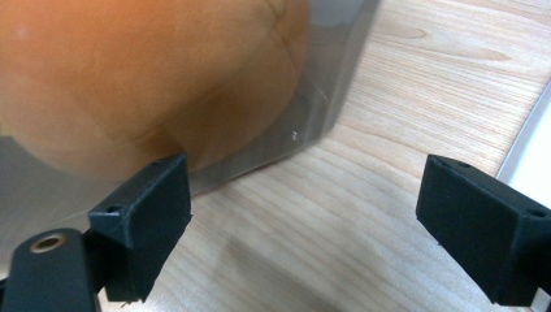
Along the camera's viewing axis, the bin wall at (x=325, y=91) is 0.167m out.
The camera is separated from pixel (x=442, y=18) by 0.200m.
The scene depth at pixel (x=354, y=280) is 0.112m.
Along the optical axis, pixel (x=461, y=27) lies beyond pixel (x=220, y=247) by 0.072m.
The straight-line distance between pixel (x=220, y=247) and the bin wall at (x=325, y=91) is 0.105m.
